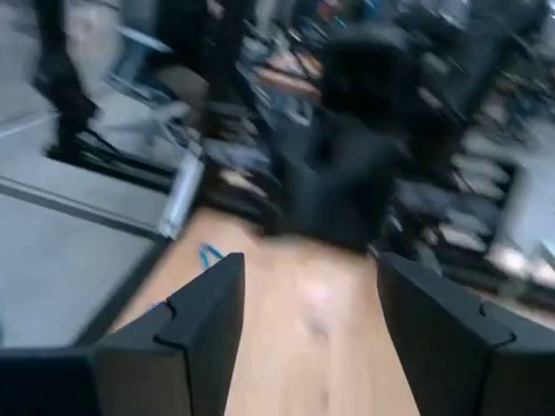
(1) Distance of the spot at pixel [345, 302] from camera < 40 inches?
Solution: Yes.
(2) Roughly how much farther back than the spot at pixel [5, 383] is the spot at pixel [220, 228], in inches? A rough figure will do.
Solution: 22 inches.
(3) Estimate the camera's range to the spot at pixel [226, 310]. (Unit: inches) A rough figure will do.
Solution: 3 inches.
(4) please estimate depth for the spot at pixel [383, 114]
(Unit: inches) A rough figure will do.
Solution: 9 inches.
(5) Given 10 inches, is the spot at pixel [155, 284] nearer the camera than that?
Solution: No.
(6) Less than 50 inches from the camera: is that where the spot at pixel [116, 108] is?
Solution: No.
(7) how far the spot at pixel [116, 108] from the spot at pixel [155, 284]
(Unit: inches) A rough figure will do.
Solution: 109 inches.
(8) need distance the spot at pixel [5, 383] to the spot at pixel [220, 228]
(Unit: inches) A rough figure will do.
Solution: 23 inches.
